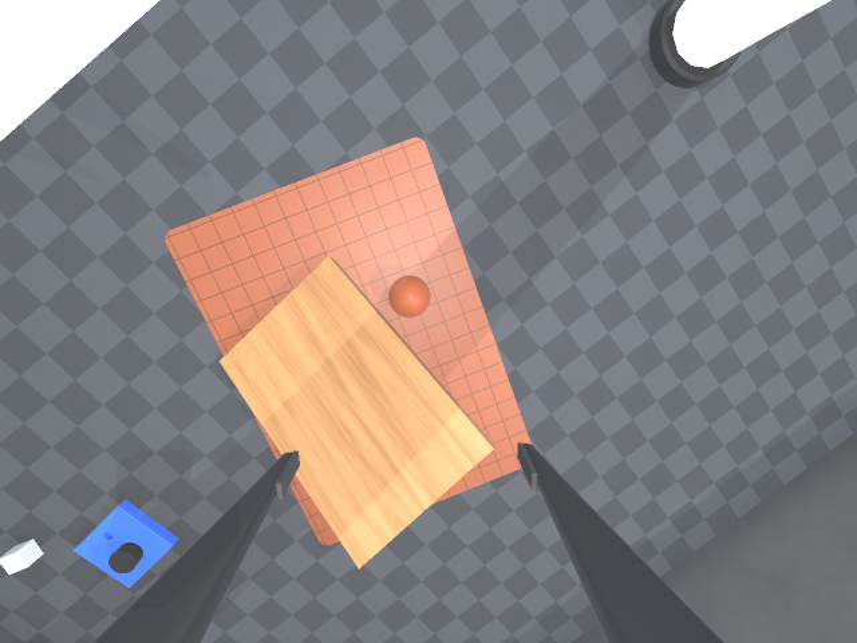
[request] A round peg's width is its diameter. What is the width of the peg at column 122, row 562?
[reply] 0.027 meters
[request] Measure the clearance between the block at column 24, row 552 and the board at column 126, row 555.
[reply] 0.041 meters
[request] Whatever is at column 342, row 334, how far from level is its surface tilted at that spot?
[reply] 26 degrees
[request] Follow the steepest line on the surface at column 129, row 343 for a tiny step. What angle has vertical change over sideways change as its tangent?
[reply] 0 degrees
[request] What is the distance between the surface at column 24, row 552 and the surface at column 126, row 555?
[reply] 0.108 meters
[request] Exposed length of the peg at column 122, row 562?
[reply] 0.012 meters
